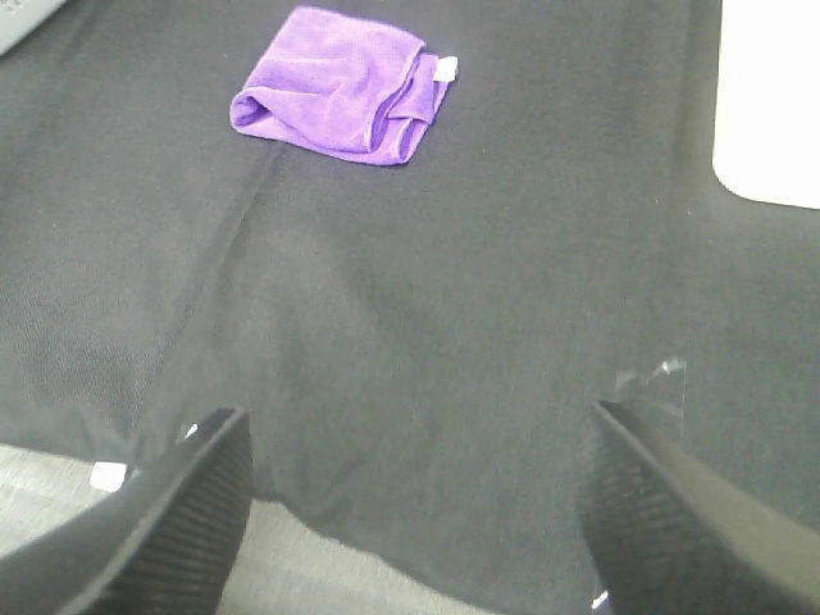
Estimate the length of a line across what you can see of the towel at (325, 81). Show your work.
True size ~ 16.9 cm
Edge pixels: (257, 64), (437, 111)
Apparent size = sqrt((437 - 257)**2 + (111 - 64)**2) = 186 px
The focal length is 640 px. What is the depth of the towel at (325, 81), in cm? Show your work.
Depth = focal length * true size / apparent size = 640 * 16.9 / 186 = 58.2 cm
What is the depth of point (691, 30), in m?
0.564
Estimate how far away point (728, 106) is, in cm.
52.5
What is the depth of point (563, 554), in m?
0.392
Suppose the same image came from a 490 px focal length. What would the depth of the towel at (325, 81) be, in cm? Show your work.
Depth = focal length * true size / apparent size = 490 * 16.9 / 186 = 44.5 cm
